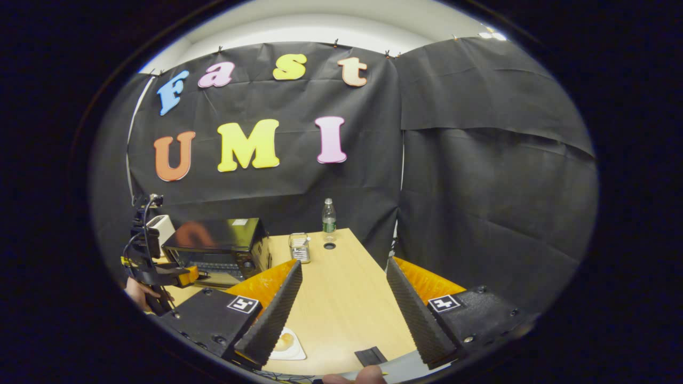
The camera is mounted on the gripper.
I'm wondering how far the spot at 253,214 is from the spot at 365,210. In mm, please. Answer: around 702 mm
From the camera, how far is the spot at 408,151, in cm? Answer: around 100.5 cm
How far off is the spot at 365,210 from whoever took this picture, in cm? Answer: around 110.7 cm
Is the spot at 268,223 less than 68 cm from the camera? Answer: no
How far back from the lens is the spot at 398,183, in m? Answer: around 1.103 m
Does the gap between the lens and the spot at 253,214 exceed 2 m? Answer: no
